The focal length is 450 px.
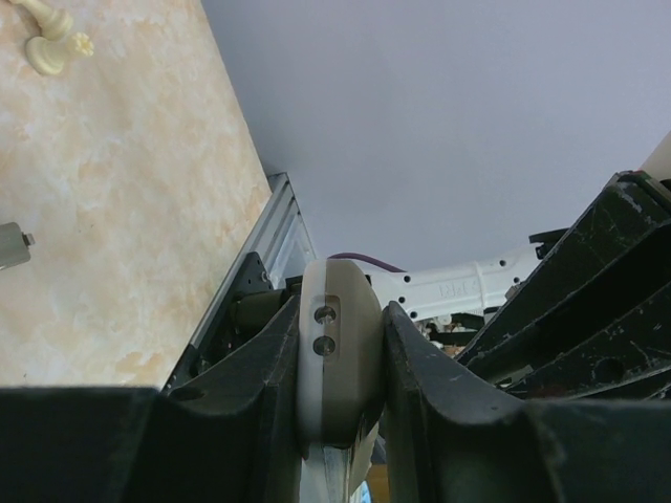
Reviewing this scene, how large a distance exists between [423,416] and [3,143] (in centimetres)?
31.0

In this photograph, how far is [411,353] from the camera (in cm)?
9.7

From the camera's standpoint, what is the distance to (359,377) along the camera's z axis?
102mm

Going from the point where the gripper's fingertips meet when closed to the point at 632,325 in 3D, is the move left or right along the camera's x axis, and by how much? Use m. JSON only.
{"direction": "right", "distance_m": 0.092}

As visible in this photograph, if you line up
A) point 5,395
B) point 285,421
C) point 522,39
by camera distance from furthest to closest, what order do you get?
point 522,39, point 285,421, point 5,395

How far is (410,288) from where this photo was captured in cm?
44.2

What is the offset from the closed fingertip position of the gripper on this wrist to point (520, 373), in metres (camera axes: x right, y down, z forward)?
(0.073, 0.030, 0.033)

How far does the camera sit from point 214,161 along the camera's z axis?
1.718 ft

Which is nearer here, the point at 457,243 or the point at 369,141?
the point at 369,141

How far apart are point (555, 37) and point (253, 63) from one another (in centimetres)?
40.7

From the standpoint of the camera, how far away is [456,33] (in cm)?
58.6

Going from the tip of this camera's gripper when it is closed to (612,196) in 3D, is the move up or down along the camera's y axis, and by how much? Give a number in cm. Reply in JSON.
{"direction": "up", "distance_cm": 3.8}

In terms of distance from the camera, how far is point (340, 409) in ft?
0.325

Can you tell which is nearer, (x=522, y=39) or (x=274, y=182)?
(x=522, y=39)

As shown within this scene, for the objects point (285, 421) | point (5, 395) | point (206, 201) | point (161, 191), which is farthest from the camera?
point (206, 201)

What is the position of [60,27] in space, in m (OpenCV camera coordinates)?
(-0.186, -0.151, 0.305)

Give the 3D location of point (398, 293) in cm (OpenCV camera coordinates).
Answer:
(6.2, 4.1, 43.9)

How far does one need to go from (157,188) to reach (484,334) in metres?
0.337

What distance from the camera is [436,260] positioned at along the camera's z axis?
0.800m

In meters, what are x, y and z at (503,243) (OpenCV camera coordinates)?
(0.286, -0.013, 0.763)

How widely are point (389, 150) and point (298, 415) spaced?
62.9 centimetres

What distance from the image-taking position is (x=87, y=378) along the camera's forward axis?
305 millimetres

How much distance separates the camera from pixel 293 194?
0.768 meters

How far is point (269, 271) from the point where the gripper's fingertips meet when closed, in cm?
48.0

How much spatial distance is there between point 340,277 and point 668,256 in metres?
0.111

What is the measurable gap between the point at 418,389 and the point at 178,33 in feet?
1.716

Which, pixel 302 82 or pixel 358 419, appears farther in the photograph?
pixel 302 82
